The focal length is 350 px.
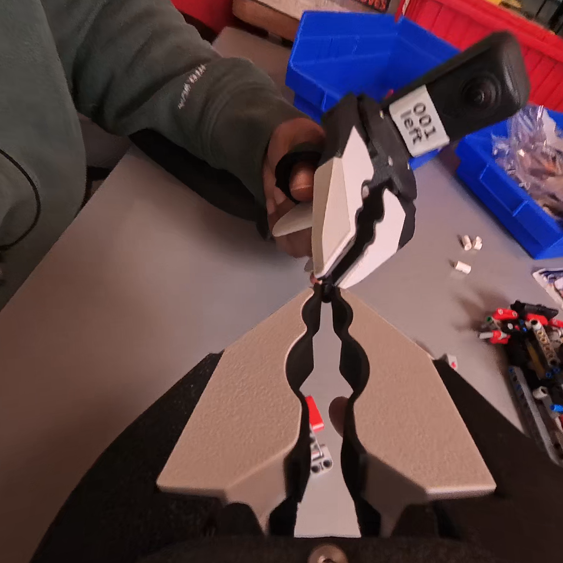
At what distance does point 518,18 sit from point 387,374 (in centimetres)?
107.1

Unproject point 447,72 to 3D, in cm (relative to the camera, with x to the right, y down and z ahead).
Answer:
(10.2, -12.3, 21.3)

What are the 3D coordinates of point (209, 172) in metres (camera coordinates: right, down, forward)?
(-0.062, -0.097, 0.353)

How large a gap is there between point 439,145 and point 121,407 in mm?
262

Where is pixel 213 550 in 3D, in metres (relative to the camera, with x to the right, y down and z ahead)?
(-0.010, 0.040, 0.049)

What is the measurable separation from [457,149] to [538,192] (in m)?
0.128

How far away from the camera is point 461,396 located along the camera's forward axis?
2.94 inches

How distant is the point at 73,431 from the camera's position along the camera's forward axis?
19.0 cm

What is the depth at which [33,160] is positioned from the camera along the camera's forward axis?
10.33 inches

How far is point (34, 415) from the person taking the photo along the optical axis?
193 millimetres

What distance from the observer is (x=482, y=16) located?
2.043 feet

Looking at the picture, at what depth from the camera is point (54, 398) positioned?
0.200 m

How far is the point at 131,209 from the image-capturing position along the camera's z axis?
0.312m

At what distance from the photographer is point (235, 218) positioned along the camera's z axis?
1.091 ft

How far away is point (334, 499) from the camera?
0.186 metres
